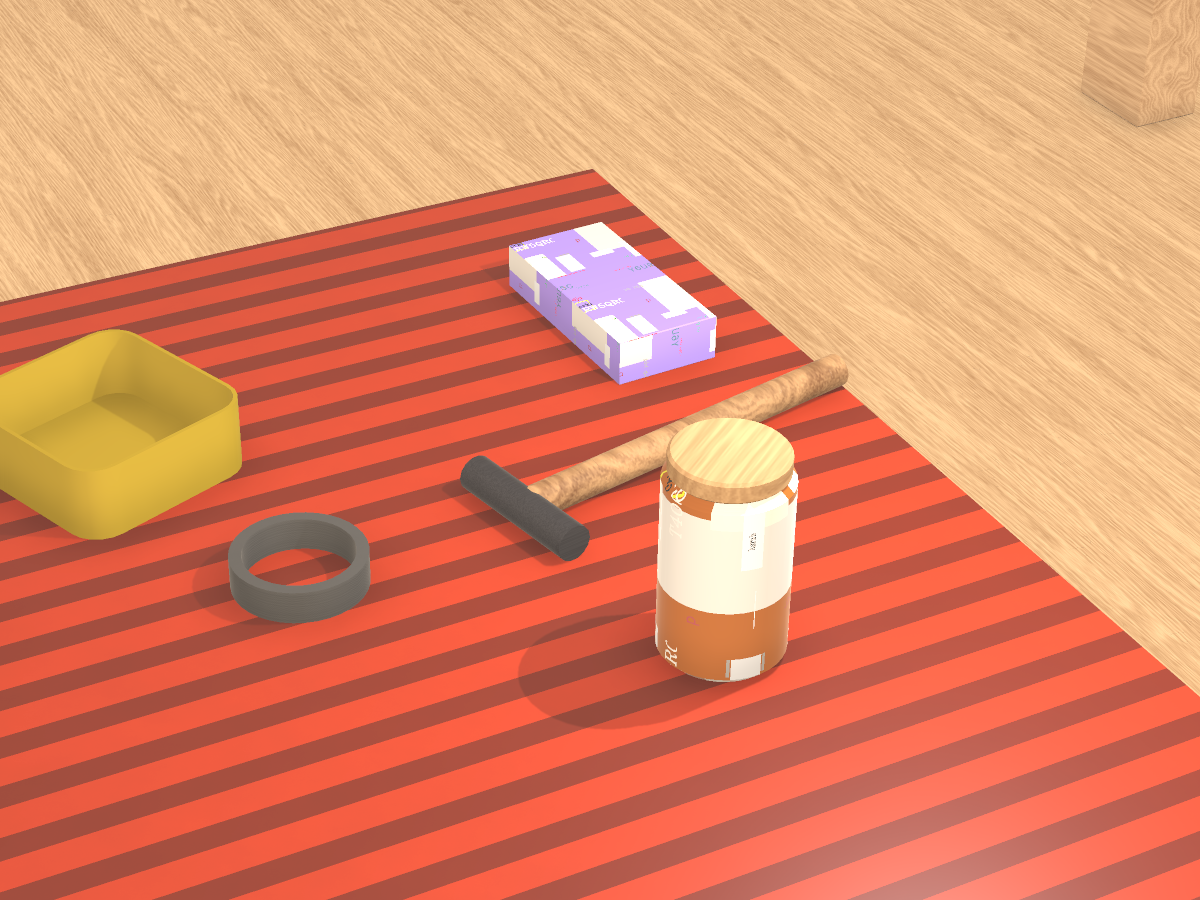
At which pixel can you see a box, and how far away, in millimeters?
(612, 302), 1957 millimeters

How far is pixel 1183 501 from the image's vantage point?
11.002 ft

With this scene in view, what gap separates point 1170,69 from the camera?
4.26 meters

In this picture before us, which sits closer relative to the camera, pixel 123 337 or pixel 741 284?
pixel 123 337

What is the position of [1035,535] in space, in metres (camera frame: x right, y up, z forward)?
(0.555, -0.109, 3.283)

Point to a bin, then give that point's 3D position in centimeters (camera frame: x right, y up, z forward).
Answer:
(108, 422), at (-35.6, 2.0, 186.7)

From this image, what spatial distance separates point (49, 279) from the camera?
3803mm

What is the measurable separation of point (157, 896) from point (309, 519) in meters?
0.35

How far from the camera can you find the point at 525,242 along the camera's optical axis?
203.6 centimetres

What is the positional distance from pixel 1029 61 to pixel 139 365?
2.91 metres

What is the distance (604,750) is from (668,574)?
0.12m

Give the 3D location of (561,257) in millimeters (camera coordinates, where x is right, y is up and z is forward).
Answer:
(-30, 151, 2016)

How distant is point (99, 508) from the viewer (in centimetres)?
173.5

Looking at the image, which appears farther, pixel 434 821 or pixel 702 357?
pixel 702 357

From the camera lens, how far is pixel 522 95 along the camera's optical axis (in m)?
4.36

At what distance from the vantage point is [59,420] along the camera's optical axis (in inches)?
73.55

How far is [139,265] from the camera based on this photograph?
384.3 cm

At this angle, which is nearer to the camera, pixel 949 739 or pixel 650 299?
pixel 949 739

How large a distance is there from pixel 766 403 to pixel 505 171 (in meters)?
2.30
